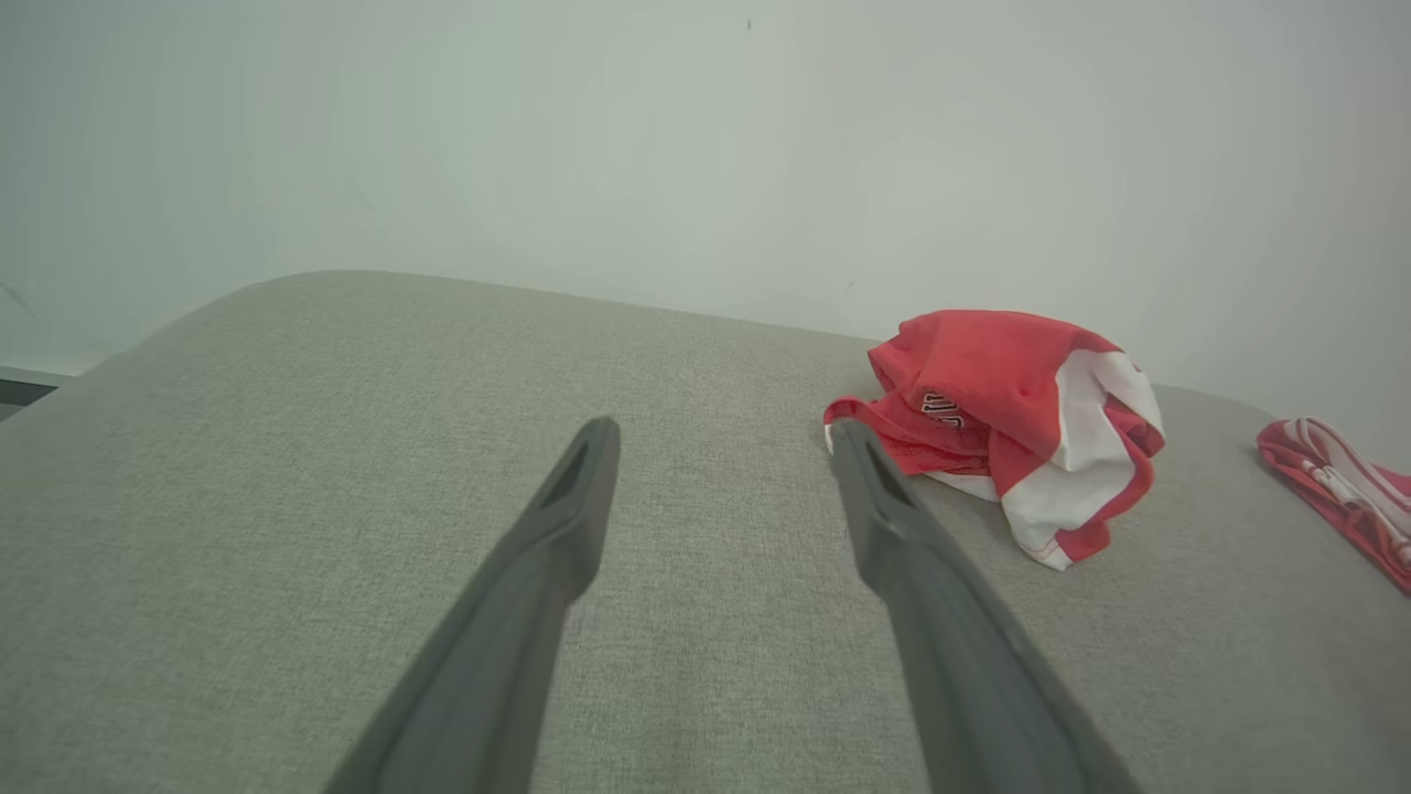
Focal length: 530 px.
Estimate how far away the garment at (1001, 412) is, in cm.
25.6
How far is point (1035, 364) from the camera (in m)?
0.247
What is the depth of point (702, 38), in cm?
52.6
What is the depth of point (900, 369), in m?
0.297
